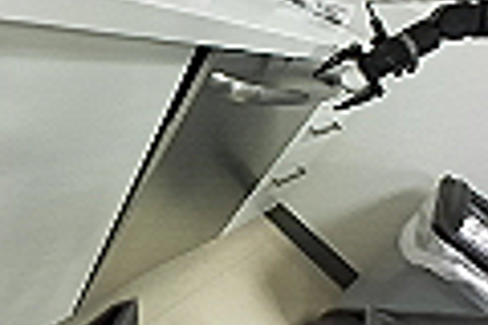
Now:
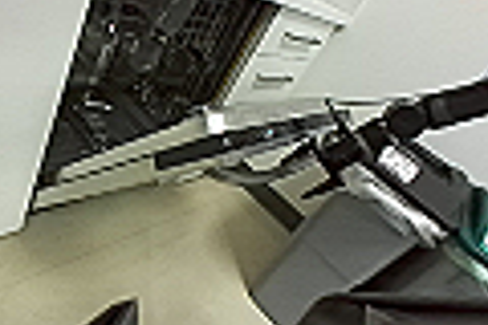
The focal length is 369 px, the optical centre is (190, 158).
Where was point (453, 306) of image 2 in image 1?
on the gripper
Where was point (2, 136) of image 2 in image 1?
[67, 236]
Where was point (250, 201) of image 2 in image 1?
[289, 247]
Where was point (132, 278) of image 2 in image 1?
out of view
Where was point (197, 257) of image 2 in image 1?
[246, 322]
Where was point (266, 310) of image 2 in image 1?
out of view
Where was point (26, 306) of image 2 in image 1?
out of view
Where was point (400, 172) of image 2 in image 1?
out of view
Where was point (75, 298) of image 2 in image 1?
out of view
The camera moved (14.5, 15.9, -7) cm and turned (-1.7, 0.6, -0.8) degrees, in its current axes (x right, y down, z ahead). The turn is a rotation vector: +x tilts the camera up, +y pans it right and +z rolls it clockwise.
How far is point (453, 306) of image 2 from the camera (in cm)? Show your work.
Match in image 1: it moves with the camera, so can't triangulate
Depth by eye ≈ 27.2 cm
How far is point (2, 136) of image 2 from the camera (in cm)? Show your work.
Match in image 1: (67, 236)
Lens distortion: small
Without the rotation = (67, 236) rotated by (1.7, -0.6, 0.8) degrees = (62, 223)
Parallax in y = 223 − 136 = 87 px
Pixels from centre = 223 − 158 = 65 px
Depth = (focal length × move down − pixels from centre × move ahead) ÷ parallax = (369 × 15.9 − 65 × (-7)) ÷ 87 = (5867.1 − (-455)) ÷ 87 = 6322.1 ÷ 87 = 72.7 cm
